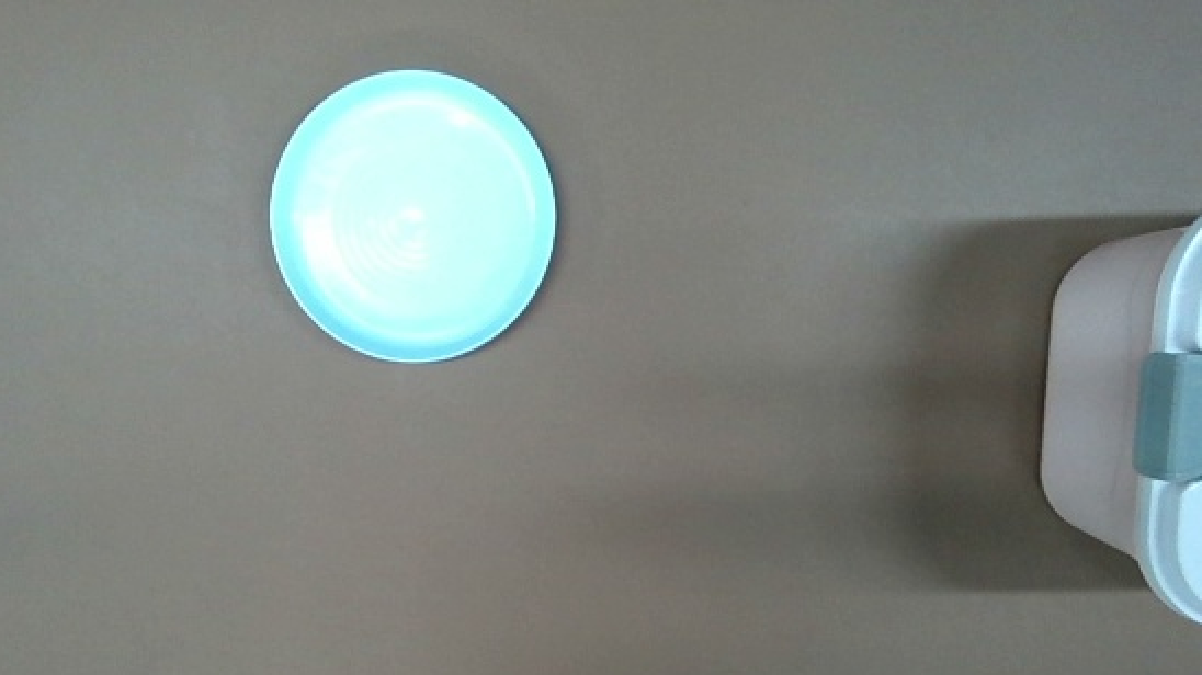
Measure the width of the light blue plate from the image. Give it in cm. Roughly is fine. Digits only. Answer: 19
